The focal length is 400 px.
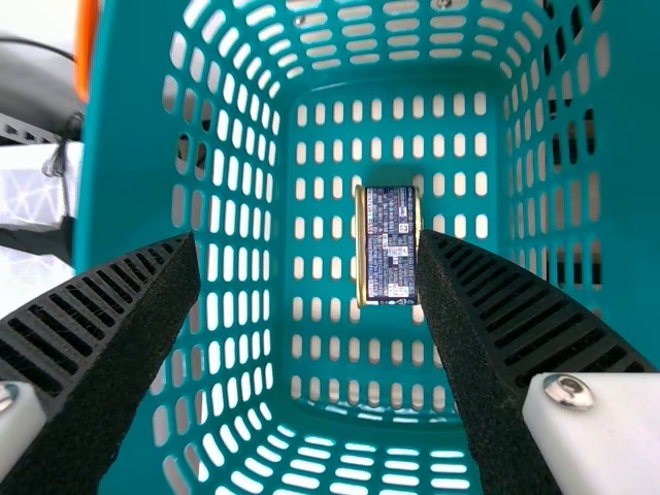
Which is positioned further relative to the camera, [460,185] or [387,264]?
[460,185]

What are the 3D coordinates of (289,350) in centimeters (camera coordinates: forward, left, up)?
(37.8, 3.8, -10.2)

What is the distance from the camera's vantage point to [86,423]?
0.257 feet

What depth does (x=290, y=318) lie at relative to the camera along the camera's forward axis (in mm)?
380

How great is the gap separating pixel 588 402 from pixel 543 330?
0.02 meters

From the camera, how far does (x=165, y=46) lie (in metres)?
0.24

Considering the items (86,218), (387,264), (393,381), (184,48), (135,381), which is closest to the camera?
(135,381)

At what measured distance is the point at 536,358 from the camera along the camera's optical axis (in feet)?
0.26

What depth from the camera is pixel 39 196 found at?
48.1 centimetres

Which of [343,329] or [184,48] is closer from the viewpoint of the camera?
[184,48]

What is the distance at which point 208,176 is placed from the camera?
27.7 centimetres

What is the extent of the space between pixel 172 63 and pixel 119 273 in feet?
0.60

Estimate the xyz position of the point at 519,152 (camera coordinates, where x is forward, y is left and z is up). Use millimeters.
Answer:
(309, -146, 69)

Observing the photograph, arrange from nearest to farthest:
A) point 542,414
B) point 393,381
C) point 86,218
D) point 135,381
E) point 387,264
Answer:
1. point 542,414
2. point 135,381
3. point 86,218
4. point 387,264
5. point 393,381

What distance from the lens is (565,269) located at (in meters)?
0.24

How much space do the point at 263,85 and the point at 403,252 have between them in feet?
0.62

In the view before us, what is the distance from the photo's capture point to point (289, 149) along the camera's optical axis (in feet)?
1.27

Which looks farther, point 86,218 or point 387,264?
point 387,264

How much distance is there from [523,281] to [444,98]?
0.30 m

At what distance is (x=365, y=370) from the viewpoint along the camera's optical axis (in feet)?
1.19

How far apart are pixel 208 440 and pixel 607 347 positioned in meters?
0.26

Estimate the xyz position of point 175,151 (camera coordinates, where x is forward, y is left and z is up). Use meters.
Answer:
(0.245, 0.094, 0.055)

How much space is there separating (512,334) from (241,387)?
0.890 feet
